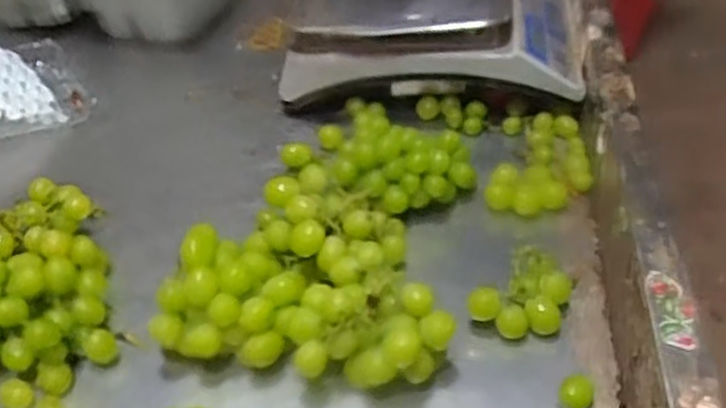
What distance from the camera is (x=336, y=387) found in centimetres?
56.2

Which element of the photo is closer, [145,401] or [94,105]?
[145,401]

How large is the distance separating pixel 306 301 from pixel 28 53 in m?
0.548

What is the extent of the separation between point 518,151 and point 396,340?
31.0 cm

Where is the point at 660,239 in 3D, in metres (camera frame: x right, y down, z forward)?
(0.222, 0.026, 0.543)

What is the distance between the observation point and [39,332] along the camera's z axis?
1.860 feet

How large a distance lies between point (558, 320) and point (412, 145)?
20.6 centimetres

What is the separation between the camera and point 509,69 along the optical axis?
2.423 ft

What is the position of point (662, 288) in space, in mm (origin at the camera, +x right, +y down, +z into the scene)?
(210, 59, 510)

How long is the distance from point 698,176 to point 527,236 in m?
1.241

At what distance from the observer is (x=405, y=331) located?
51.8cm

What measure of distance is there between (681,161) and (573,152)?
1.140m

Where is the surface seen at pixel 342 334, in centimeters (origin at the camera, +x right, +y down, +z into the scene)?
(-1.5, 9.7, 53.9)

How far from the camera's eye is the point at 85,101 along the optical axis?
84.1 cm

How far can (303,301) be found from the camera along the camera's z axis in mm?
562

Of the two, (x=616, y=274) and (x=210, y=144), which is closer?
(x=616, y=274)

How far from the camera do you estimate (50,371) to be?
567mm

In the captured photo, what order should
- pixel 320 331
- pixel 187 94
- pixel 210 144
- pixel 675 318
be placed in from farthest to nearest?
pixel 187 94 > pixel 210 144 > pixel 320 331 > pixel 675 318

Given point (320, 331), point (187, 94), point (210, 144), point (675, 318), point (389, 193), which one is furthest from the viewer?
point (187, 94)

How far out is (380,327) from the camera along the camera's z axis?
53.5cm

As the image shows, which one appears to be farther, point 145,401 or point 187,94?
point 187,94

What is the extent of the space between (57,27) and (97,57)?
0.076 m

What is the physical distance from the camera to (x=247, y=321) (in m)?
0.572
